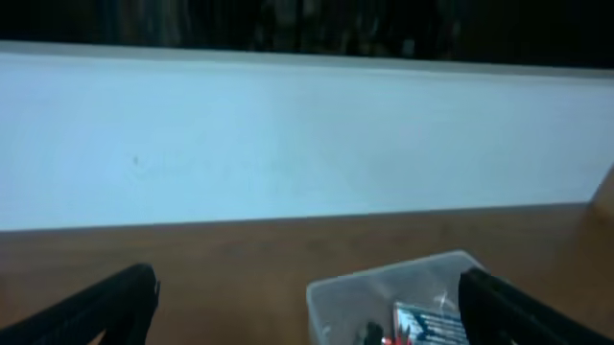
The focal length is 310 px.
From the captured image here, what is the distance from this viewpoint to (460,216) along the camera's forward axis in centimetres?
87.0

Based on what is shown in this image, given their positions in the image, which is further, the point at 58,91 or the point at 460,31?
the point at 460,31

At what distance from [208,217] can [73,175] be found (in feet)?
0.896

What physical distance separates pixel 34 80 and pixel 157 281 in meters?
0.409

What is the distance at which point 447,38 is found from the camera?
28.61 inches

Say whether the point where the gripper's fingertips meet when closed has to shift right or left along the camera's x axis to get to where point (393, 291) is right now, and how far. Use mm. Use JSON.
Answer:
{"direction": "right", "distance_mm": 151}

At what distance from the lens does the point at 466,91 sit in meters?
0.684

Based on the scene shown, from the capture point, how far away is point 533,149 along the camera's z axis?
0.806 metres

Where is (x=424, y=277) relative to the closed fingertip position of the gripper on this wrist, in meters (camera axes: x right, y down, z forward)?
(0.210, 0.156, 0.470)

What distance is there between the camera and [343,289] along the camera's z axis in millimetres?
497

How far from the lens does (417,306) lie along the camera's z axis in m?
0.580

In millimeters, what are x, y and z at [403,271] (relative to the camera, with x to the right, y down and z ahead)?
(161, 169, 534)

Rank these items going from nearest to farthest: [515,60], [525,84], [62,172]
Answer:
[62,172] → [525,84] → [515,60]

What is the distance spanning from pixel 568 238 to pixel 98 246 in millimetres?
1145

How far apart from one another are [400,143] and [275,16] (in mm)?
381

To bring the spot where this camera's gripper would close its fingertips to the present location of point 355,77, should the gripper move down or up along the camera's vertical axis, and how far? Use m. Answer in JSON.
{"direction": "up", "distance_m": 0.225}

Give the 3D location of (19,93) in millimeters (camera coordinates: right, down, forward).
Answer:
(-495, -136, 527)

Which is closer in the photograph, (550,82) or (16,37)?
(16,37)

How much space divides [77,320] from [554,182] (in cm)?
111.2

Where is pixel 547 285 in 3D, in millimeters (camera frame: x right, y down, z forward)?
(514, 242, 666)

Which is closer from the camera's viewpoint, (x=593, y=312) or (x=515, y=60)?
(x=593, y=312)

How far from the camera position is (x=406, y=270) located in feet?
1.761

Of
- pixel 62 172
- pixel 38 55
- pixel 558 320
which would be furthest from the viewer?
pixel 62 172

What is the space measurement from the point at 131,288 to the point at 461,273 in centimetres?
59.0

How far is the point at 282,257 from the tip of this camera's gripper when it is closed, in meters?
0.596

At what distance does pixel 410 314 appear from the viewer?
555 millimetres

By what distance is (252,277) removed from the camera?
2.018ft
